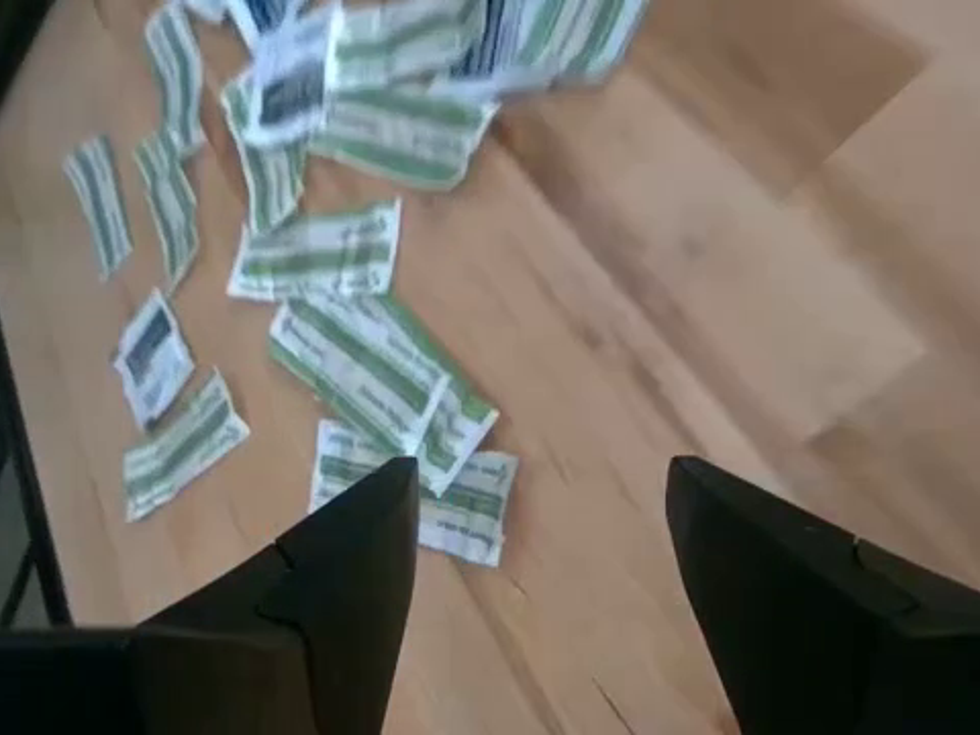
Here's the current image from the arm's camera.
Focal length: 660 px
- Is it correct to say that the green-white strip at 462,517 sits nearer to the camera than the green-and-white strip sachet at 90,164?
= yes
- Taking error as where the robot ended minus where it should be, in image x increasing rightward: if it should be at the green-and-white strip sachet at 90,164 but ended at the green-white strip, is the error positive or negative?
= positive
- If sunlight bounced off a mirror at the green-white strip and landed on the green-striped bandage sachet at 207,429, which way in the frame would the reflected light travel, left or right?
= left
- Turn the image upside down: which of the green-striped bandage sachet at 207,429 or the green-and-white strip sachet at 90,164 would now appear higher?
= the green-striped bandage sachet
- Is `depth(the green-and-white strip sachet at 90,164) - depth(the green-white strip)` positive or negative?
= positive
